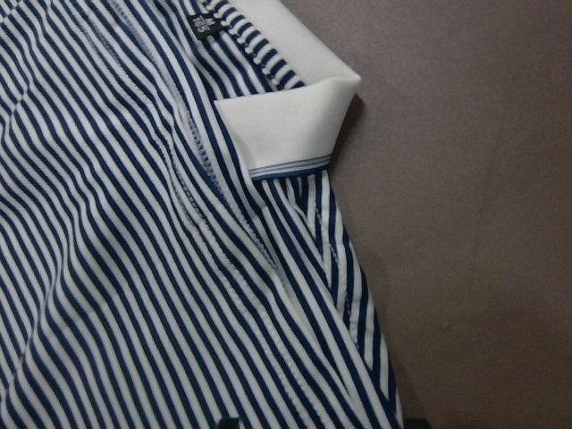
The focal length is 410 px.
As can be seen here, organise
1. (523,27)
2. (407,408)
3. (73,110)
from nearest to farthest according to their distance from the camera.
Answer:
(407,408), (523,27), (73,110)

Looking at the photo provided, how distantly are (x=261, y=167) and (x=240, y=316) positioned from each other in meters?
0.063

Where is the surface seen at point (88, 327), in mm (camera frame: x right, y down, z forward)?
(-88, 51, 183)

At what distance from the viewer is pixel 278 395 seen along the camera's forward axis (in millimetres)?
160

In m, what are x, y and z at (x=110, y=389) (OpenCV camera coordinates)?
(-0.075, 0.075, 0.175)

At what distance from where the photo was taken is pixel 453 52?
0.178 metres

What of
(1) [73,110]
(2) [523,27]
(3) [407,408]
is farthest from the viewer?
(1) [73,110]

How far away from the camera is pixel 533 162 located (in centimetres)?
16.2

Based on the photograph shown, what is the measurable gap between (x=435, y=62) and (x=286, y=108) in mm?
68

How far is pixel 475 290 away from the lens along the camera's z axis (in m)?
0.157

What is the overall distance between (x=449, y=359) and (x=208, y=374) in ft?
0.308

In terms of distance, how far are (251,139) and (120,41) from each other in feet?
0.304

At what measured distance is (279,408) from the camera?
159mm

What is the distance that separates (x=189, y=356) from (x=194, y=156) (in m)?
0.085

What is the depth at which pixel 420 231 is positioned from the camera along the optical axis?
0.165 meters

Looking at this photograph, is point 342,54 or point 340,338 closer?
point 340,338

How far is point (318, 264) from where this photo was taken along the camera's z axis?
167mm

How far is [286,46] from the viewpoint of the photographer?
188mm

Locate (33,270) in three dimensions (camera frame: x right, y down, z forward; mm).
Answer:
(-121, 27, 197)

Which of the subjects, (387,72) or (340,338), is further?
(387,72)

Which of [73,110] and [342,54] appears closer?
[342,54]

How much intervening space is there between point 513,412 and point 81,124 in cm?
22.4

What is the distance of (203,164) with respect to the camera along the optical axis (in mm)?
181
